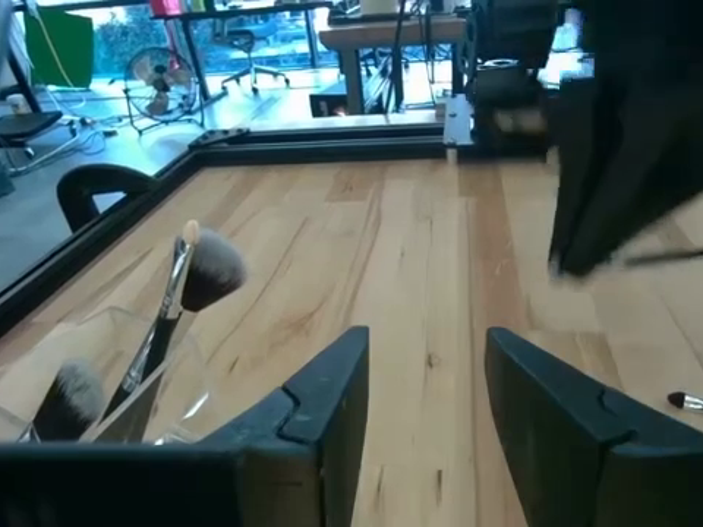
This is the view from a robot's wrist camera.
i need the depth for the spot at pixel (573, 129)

Maybe 18.3 centimeters.

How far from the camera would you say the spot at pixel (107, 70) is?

Estimated at 384.2 centimeters.

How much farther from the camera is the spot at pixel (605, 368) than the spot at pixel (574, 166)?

It's 6.5 centimeters farther away.

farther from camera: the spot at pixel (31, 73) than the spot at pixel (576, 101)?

yes

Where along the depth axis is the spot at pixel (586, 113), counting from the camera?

Estimated at 17.8 centimeters.

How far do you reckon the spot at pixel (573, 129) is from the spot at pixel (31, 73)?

Close to 465.7 centimeters.

